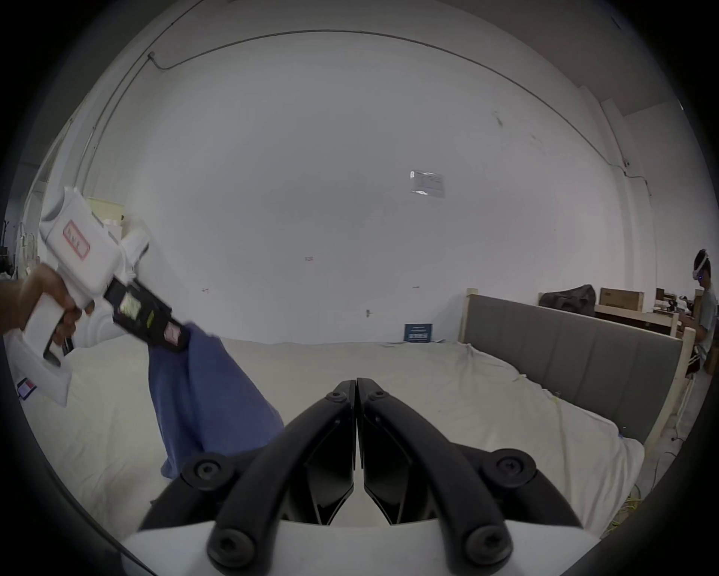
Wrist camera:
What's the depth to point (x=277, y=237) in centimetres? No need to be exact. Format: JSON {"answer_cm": 109}
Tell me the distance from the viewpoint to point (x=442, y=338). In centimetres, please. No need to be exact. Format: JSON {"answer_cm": 124}
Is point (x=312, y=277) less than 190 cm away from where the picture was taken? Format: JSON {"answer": true}
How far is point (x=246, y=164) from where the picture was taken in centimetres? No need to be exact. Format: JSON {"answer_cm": 103}
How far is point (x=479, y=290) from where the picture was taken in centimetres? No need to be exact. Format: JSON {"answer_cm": 125}
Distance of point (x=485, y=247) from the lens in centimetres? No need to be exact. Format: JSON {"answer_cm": 123}
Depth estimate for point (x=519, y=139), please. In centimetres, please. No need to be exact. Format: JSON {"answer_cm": 120}
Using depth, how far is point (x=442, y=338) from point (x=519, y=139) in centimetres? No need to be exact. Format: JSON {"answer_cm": 182}
